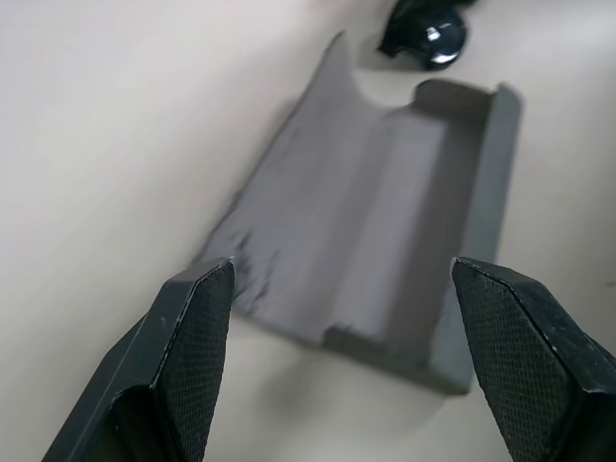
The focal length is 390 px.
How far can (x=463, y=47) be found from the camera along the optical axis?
24.2 cm

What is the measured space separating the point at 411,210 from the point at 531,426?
134mm

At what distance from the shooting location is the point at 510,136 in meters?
0.189

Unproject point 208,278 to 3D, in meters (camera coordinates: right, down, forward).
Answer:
(-0.021, 0.010, 0.084)

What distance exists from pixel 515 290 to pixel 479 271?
0.58 inches

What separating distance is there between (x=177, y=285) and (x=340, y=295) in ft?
0.340

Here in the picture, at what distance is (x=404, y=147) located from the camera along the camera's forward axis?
21.5 centimetres

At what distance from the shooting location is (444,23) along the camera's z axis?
0.235 meters

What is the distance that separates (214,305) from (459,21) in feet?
0.782

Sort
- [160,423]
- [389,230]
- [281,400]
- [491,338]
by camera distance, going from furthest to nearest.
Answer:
[389,230] → [281,400] → [491,338] → [160,423]

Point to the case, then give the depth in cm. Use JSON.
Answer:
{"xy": [386, 223], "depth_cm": 19.0}

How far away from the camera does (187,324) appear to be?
0.069m

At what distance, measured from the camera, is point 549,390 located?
0.062 meters

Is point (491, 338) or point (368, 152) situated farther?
point (368, 152)

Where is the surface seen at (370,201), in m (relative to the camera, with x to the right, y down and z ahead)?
(0.032, -0.015, 0.197)

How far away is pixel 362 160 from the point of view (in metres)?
0.211

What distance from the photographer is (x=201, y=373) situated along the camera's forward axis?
7.4 cm

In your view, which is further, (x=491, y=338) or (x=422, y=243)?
(x=422, y=243)
